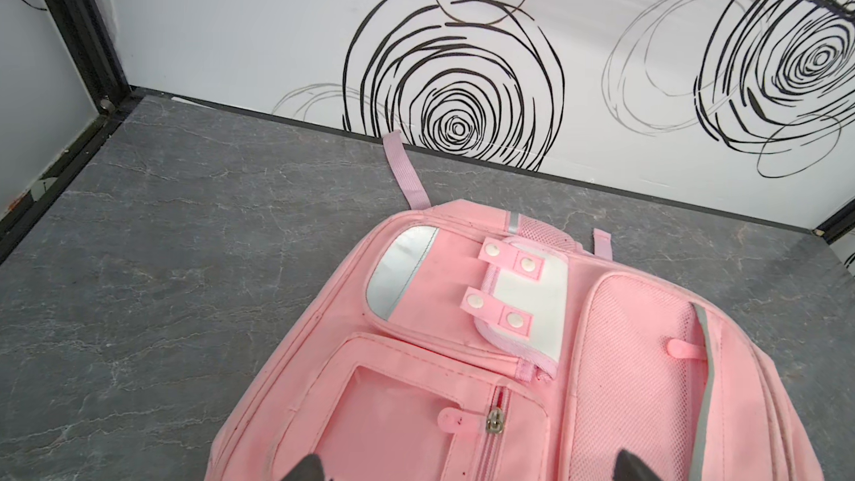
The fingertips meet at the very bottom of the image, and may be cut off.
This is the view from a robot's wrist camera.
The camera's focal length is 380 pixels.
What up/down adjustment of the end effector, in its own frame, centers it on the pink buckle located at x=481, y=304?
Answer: down: 7.5 cm
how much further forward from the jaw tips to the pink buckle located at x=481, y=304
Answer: 18.1 cm
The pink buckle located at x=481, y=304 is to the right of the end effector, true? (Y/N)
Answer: Y
